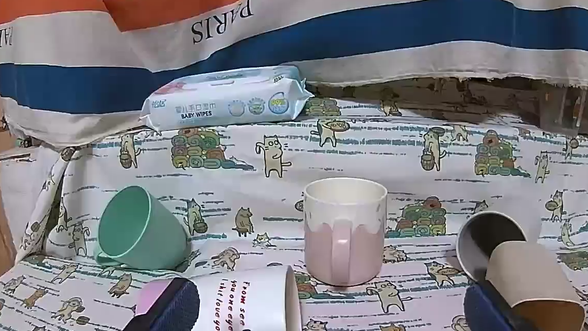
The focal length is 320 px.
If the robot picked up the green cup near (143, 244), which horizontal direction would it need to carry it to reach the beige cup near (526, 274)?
right

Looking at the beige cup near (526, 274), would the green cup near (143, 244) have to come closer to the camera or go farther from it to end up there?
closer

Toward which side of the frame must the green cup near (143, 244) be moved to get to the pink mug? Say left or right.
right

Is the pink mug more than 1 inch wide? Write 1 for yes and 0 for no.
1

